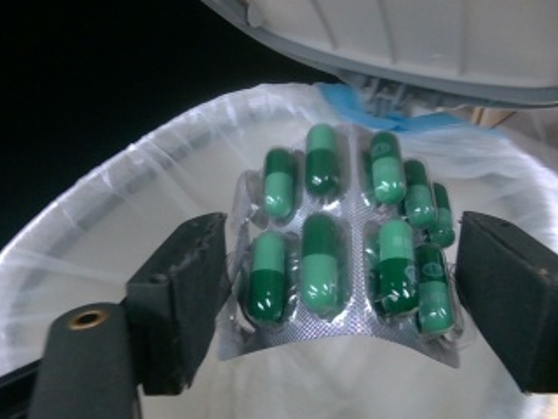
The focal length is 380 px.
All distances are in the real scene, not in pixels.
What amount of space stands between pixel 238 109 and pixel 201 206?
6.1 centimetres

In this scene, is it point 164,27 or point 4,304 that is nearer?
point 4,304

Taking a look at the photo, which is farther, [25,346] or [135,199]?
[135,199]

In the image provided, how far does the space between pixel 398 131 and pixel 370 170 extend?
0.316ft

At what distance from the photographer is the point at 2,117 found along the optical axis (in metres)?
0.284

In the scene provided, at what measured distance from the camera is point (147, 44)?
32.4cm

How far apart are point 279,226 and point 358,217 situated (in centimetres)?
2.0

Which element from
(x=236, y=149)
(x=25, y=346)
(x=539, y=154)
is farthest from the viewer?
(x=539, y=154)

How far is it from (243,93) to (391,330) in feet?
0.567

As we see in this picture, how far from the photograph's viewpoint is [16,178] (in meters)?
0.310

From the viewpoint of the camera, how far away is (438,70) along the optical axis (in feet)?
0.561

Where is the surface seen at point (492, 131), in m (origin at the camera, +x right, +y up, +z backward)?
(0.100, 0.036, -0.170)

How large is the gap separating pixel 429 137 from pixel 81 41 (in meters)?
0.262

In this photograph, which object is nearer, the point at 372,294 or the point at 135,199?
the point at 372,294

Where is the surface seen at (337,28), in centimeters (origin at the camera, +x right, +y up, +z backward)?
(2.8, 8.6, -17.9)

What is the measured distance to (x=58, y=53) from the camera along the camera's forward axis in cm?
28.7

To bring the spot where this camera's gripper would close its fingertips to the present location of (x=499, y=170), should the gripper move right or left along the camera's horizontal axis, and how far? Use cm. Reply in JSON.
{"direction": "right", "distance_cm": 8.0}

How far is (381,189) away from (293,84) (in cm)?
14.7

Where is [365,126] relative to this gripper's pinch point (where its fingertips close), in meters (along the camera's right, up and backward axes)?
(0.027, 0.049, -0.082)

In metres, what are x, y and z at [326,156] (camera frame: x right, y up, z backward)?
(0.013, 0.014, -0.101)

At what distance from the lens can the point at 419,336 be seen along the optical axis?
0.082 metres

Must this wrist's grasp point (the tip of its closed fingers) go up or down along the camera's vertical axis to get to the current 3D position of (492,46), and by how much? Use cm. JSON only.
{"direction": "up", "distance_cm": 6.9}

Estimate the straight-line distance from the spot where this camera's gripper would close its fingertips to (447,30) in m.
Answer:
0.097

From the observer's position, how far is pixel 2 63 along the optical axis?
269 mm

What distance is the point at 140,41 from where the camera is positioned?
1.045 feet

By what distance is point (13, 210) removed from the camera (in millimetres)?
318

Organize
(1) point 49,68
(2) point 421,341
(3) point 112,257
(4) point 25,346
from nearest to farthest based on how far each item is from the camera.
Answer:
1. (2) point 421,341
2. (4) point 25,346
3. (3) point 112,257
4. (1) point 49,68
